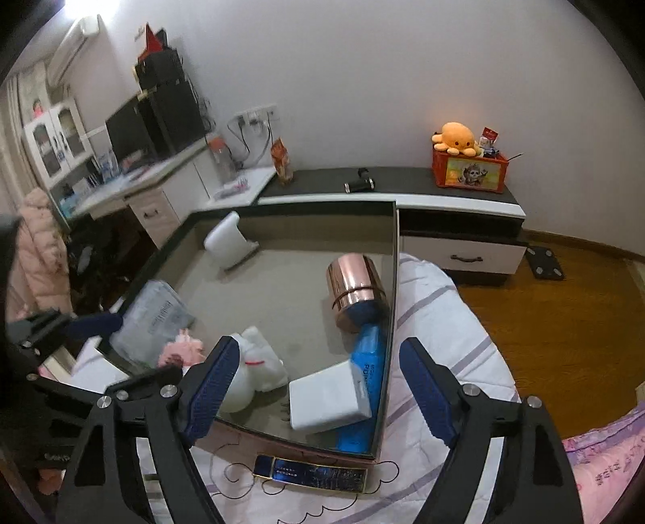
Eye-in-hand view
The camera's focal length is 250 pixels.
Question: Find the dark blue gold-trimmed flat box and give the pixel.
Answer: (315, 470)

